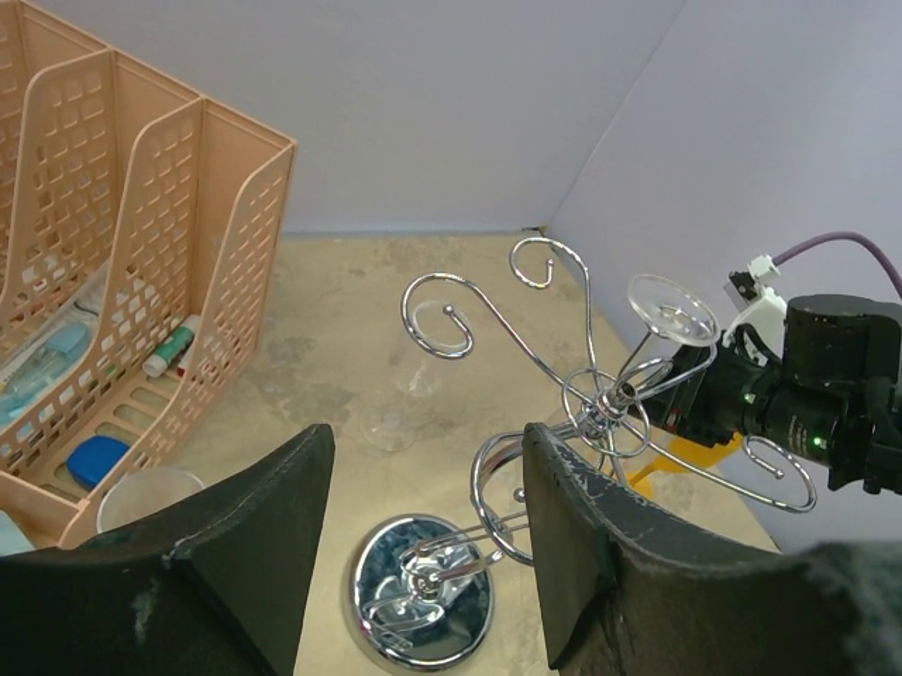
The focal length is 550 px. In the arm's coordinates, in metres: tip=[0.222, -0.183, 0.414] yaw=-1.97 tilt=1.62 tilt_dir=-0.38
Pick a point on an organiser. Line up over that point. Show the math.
Organiser: at (189, 176)
Going straight down, the gripper lands: below the image
Error right in the image ≈ -0.167 m
Error up in the image ≈ 0.345 m
Image right, in the arm's axes = (cos(yaw), sin(yaw)) = (cos(-1.97), sin(-1.97)) = (-0.389, -0.921)
Image up, in the arm's axes = (-sin(yaw), cos(yaw)) = (0.921, -0.389)
Move = error right × image right + error up × image up = -0.167 × (-0.389, -0.921) + 0.345 × (0.921, -0.389) = (0.383, 0.020) m
Target = tip + move = (0.222, -0.183) + (0.383, 0.020) = (0.605, -0.163) m
Distance to move = √(0.383² + 0.020²) = 0.384 m
Lined up before the move (within 0.02 m)? 0.384 ≥ 0.02, so no
